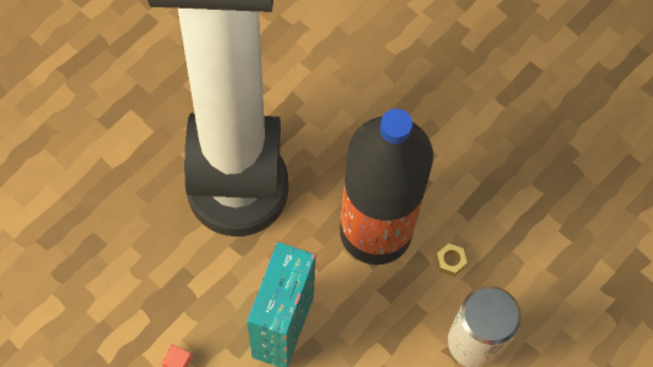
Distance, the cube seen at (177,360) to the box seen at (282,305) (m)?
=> 0.18 m
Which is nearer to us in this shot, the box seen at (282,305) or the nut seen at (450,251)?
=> The box
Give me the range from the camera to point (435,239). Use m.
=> 1.46 m
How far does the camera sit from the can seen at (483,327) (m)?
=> 1.29 m
